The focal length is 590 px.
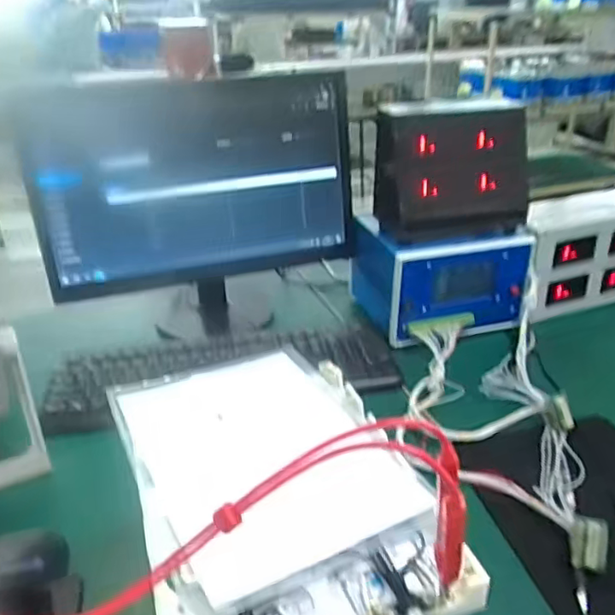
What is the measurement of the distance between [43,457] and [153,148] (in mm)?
406

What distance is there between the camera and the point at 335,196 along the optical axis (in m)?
0.863

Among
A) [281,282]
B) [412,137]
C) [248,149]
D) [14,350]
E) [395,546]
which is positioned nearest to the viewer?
[395,546]

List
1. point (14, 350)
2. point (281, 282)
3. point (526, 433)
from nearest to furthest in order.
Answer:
point (14, 350) < point (526, 433) < point (281, 282)

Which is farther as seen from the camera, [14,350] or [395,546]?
[14,350]

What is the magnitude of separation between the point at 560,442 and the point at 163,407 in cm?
42.9

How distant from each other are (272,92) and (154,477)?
1.872ft

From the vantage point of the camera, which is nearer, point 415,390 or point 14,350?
point 14,350

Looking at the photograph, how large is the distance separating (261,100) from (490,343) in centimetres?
45.6

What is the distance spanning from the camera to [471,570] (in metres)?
0.325

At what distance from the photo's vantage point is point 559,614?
18.76 inches

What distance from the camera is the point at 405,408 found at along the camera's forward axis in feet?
2.218

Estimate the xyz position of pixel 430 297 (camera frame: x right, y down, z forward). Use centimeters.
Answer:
(16.4, -1.3, 78.6)

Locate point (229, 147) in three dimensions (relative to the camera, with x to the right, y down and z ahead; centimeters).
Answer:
(-10.6, -21.7, 79.9)

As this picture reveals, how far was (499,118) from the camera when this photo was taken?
72.8cm

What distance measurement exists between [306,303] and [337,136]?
270 mm

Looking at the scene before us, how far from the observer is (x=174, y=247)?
2.691 feet

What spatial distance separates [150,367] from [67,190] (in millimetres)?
254

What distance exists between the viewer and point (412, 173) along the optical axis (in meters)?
0.746

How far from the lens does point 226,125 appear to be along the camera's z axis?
31.05 inches

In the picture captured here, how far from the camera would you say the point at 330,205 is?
86.5cm

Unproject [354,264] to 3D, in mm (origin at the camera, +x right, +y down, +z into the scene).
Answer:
(72, -66, 901)

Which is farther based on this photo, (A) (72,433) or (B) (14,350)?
(A) (72,433)
